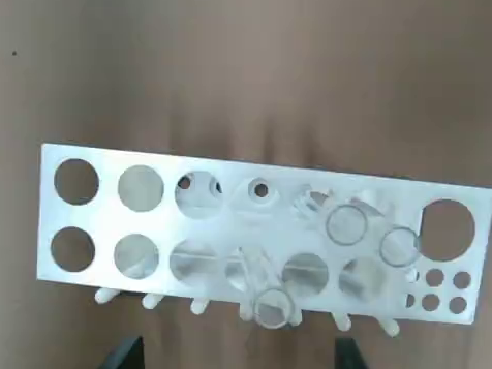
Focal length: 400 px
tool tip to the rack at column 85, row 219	4.0 inches
